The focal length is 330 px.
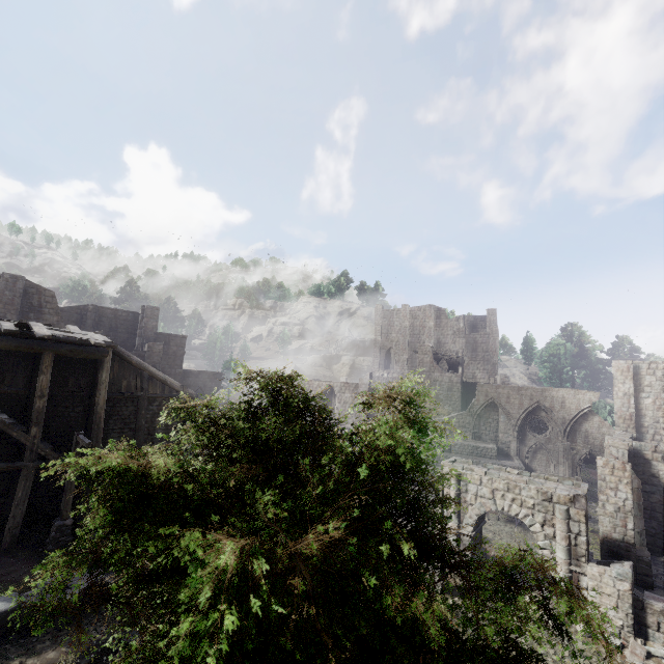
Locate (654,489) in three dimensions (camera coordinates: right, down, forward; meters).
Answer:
(18.80, 9.17, 19.38)

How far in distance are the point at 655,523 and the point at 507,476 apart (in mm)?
11709

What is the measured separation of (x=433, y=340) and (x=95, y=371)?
49.2 meters

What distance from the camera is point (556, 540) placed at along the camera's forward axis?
46.2 ft

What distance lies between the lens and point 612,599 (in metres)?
12.5

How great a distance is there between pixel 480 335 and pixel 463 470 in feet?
137

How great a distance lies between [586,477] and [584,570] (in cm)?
3165

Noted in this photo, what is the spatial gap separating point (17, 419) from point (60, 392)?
191 centimetres

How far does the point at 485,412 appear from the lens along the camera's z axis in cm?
3462

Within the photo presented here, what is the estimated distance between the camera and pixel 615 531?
635 inches

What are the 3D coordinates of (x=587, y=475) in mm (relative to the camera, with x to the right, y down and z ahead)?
(29055, 16325, 37719)

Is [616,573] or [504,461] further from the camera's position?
[504,461]

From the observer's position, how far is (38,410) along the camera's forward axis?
47.3 ft

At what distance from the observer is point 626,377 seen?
2812cm

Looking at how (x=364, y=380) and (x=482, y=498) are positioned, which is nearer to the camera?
(x=482, y=498)

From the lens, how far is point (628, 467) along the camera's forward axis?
16.2 m

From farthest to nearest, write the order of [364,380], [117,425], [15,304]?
[364,380] → [15,304] → [117,425]

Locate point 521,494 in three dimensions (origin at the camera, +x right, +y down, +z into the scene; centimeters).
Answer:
(866, 743, 1519)

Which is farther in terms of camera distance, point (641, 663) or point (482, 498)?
point (482, 498)

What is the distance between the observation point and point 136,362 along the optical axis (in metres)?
19.3

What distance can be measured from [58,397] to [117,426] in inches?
128

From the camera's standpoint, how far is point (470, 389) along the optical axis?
5016cm

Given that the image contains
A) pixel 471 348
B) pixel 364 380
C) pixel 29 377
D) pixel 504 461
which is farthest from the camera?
pixel 471 348
